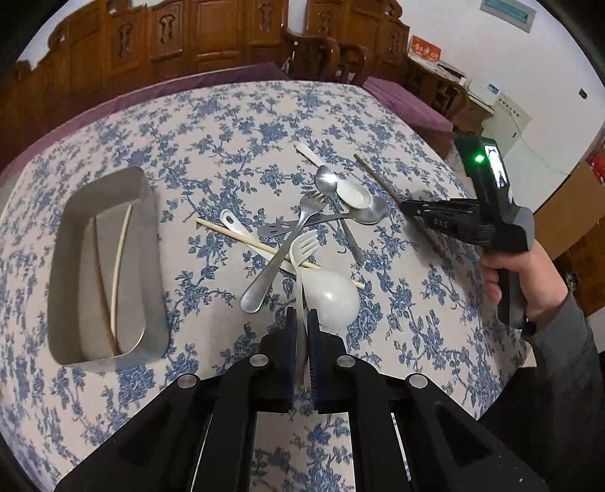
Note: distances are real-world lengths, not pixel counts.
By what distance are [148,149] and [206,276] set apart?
26.8 cm

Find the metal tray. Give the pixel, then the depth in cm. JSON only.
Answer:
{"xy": [151, 265], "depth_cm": 18.3}

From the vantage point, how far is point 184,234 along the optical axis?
23.2 cm

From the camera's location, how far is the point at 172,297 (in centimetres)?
19.7

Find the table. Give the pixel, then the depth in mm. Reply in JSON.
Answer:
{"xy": [212, 125], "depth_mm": 343}

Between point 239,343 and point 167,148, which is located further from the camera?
point 167,148

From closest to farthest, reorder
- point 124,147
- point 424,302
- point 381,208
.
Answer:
1. point 424,302
2. point 381,208
3. point 124,147

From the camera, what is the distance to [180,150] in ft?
0.983

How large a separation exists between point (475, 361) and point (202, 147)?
48.8cm

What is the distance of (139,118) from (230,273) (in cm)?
44.3

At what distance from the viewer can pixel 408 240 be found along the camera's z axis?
280 millimetres

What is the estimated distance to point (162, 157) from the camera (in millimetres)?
287

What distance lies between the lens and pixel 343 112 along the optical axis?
43.8 centimetres

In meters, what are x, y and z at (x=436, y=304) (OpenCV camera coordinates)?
(0.159, 0.055, 0.239)

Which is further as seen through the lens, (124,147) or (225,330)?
(124,147)

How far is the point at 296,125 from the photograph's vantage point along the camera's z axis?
0.375 m

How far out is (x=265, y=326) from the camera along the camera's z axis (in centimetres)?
20.1

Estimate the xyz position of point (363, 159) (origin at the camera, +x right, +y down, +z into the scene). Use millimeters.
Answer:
(101, -160, 348)

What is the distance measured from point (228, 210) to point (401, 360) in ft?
0.778
